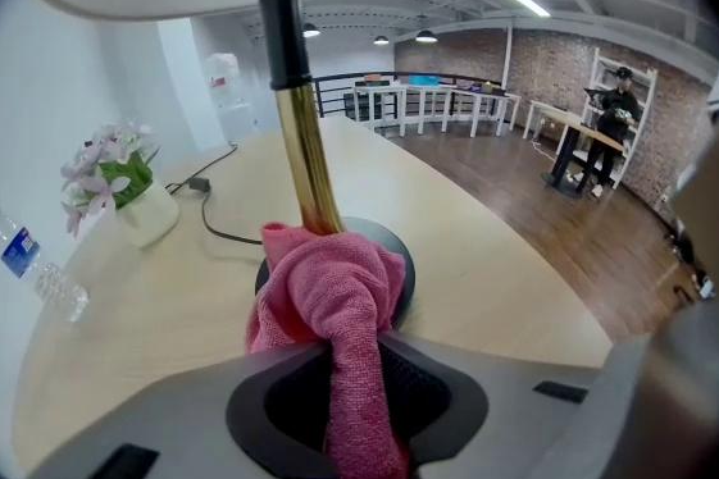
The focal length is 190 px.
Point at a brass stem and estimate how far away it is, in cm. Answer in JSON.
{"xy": [297, 112], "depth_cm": 7.1}
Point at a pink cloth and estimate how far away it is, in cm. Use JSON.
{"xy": [335, 287], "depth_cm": 10.0}
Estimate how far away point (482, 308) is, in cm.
13.7
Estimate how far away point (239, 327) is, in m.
0.143
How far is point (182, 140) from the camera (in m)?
0.816
